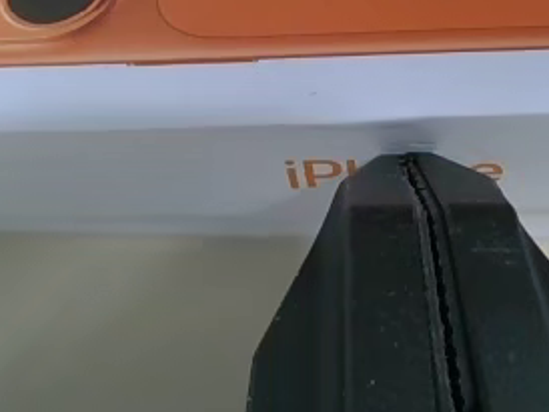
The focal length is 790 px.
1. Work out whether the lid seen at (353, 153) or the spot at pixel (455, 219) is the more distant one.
The lid seen at (353, 153)
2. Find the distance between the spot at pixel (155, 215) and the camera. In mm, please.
About 123 mm
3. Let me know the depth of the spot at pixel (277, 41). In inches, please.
About 3.9 in
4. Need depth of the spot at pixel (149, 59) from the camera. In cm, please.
About 10.0 cm
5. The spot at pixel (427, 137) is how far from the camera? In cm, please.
About 9.4 cm
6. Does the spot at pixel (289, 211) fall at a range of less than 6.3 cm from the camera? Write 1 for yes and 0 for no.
0
